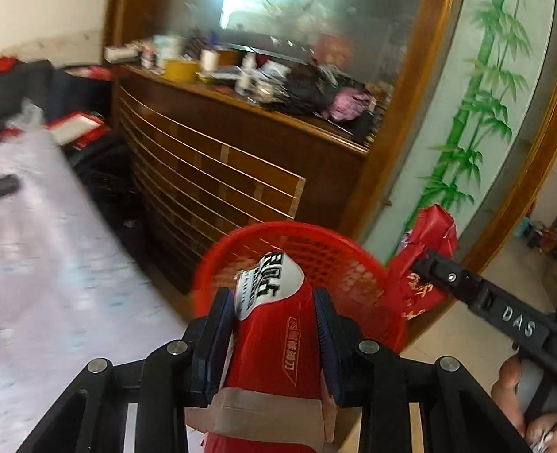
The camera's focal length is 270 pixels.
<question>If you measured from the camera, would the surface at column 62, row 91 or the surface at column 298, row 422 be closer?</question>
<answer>surface at column 298, row 422</answer>
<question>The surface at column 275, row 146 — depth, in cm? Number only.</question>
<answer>55.2</answer>
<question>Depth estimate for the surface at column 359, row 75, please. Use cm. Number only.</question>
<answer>52.4</answer>
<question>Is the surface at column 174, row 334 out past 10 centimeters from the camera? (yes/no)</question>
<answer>yes</answer>
